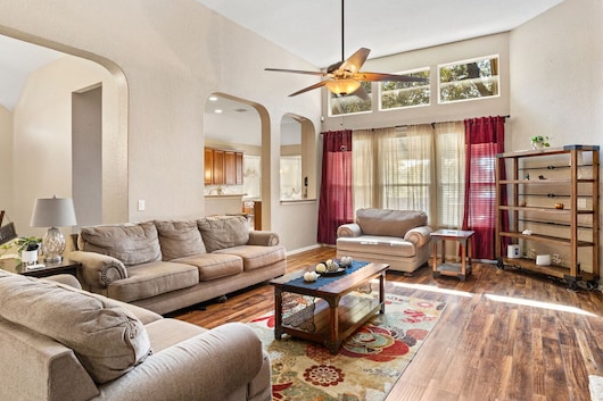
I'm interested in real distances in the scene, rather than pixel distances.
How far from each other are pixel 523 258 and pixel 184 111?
5239 millimetres

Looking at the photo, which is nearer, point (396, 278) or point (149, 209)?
point (149, 209)

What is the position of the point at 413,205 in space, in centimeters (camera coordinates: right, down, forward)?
(202, 8, 639)

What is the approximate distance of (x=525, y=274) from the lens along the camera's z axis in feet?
16.4

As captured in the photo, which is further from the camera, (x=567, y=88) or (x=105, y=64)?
(x=567, y=88)

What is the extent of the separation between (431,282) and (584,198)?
229 cm

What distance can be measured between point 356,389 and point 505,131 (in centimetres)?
501

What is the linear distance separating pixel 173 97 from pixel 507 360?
428 cm

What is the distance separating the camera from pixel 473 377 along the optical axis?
2.36 meters

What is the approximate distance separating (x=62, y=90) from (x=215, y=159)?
4006mm

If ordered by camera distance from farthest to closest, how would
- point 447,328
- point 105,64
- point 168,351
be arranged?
point 105,64, point 447,328, point 168,351

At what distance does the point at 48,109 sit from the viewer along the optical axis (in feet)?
19.1

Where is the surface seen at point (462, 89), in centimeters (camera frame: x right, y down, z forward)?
(275, -191, 601)

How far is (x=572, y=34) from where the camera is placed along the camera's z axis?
460 centimetres

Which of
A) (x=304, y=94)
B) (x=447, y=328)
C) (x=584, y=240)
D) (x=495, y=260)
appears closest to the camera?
(x=447, y=328)

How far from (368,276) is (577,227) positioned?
317 centimetres

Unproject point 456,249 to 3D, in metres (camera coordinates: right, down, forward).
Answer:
(2.65, 0.83, 6.04)

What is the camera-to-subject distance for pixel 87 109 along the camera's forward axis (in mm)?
5376

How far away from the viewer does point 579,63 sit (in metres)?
4.55

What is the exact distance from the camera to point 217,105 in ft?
25.8

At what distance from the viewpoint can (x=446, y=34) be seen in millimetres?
5651

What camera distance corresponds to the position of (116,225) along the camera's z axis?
12.1 ft

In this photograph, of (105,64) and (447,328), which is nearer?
(447,328)
